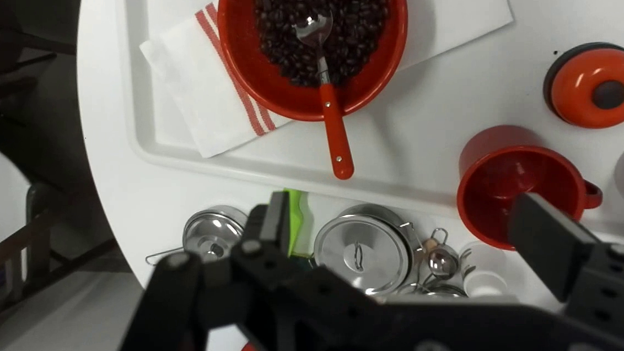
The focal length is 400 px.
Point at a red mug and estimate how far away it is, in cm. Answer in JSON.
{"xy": [509, 165], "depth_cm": 37.8}
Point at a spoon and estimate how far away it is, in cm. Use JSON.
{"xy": [312, 32], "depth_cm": 37.1}
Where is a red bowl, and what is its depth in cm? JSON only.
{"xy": [285, 99], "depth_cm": 37.2}
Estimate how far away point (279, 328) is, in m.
0.101
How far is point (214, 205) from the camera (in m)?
0.495
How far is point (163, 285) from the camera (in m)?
0.097
